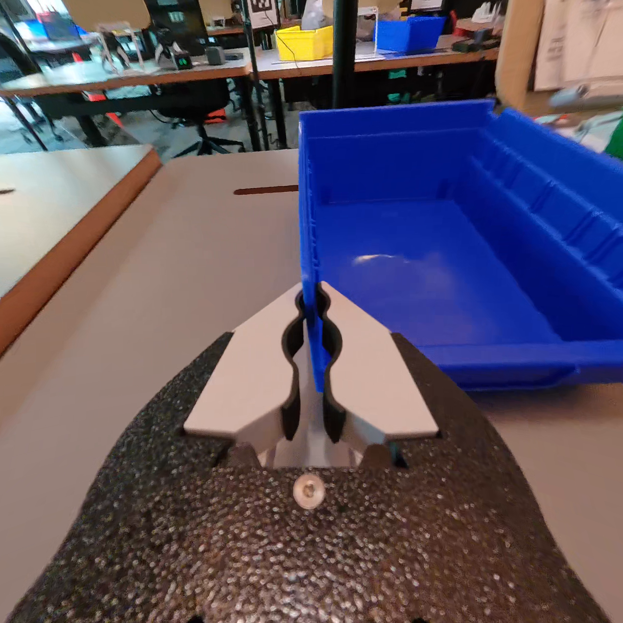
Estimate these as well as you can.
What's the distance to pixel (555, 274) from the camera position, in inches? 8.2 inches
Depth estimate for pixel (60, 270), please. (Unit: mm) 286 millimeters
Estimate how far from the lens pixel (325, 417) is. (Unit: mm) 79 millimeters
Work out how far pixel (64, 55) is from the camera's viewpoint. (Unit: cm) 307.9 centimeters
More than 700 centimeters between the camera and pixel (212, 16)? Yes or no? no
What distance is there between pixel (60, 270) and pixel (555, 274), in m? 0.476 meters
